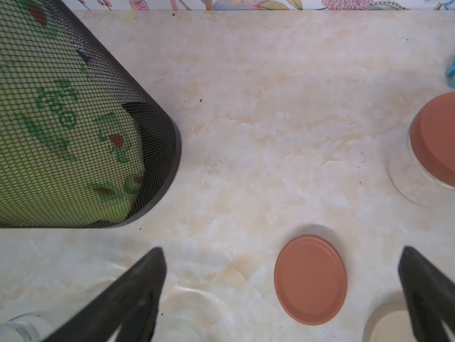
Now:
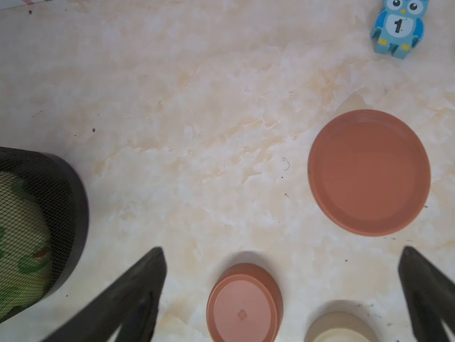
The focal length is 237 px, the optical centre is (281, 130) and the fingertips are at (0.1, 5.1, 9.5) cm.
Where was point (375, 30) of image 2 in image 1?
[451, 69]
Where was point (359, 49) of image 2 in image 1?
[435, 82]
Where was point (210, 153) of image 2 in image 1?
[295, 136]
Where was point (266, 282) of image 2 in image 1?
[336, 253]
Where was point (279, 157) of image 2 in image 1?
[358, 150]
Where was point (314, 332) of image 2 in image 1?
[375, 318]
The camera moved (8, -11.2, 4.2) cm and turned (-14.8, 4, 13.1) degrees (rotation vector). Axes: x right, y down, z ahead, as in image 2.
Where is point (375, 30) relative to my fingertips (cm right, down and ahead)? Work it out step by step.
Match in image 1: (451, 69)
Lens distortion: small
With the camera's turn undone = (451, 69) rotated by (14.8, -4, -13.1) degrees = (420, -38)
Shift in y = -38 - 30 = -68 px
Pixels from centre = -38 - 130 = -168 px
Depth = (focal length * move down - pixels from centre * move ahead) / shift = (237 * (-11.2) - (-168) * 4.2) / (-68) = (-2654.4 - (-705.6)) / (-68) = -1948.8 / (-68) = 28.7 cm
Right of the camera ~ 11.4 cm
Down from the camera ~ -11.3 cm
From the fingertips = (right, down, depth) - fingertips = (11.4, -11.3, 28.7) - (0.1, 5.1, 9.5) = (11.3, -16.4, 19.2) cm
If I closed now, would that point be between the fingertips? no
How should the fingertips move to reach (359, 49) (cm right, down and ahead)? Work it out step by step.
Match in image 1: (435, 82)
Lens distortion: small
With the camera's turn undone = (435, 82) rotated by (14.8, -4, -13.1) degrees = (405, -18)
Shift in y = -18 - 49 = -67 px
Pixels from centre = -18 - 130 = -148 px
Depth = (focal length * move down - pixels from centre * move ahead) / shift = (237 * (-11.2) - (-148) * 4.2) / (-67) = (-2654.4 - (-621.6)) / (-67) = -2032.8 / (-67) = 30.3 cm
Right of the camera ~ 10.1 cm
Down from the camera ~ -9.7 cm
From the fingertips = (right, down, depth) - fingertips = (10.1, -9.7, 30.3) - (0.1, 5.1, 9.5) = (10.0, -14.8, 20.8) cm
If I closed now, would that point be between the fingertips? no
